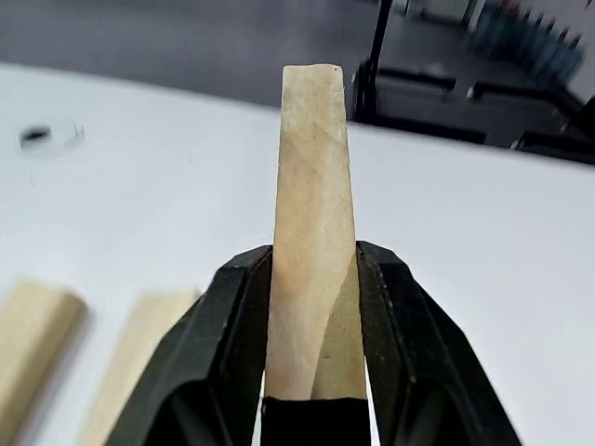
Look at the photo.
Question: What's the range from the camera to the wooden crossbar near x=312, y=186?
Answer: 10.8 centimeters

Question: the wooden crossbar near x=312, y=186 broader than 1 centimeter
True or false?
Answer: true

